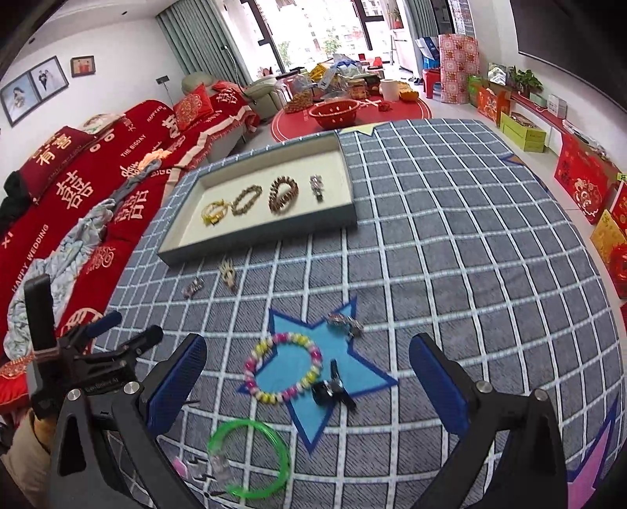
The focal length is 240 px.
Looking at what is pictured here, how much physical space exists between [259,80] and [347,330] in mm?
3191

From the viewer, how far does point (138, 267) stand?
15.05 inches

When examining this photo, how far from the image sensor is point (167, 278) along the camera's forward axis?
32.7cm

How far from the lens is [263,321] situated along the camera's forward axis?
0.235m

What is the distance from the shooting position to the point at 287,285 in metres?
0.251

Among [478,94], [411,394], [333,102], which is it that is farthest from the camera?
[478,94]

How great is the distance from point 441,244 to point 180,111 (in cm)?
243.9

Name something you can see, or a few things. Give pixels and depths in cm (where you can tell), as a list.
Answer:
- green ring (249, 456)
- pastel bead bracelet (283, 368)
- shallow grey tray (188, 251): 30.7 cm

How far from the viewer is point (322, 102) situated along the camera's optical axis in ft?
3.365

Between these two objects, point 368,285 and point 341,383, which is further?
point 368,285

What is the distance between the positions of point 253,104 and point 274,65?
8.064 ft

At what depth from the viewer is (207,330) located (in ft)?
0.809

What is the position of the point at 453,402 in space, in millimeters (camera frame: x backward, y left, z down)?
(-61, -50, 46)

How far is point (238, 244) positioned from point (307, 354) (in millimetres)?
169

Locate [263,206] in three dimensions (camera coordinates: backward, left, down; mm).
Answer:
(-344, 63, -89)

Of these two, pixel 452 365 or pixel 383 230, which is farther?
pixel 383 230

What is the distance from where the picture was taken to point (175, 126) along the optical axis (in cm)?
170.7

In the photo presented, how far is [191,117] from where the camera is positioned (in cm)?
168.7
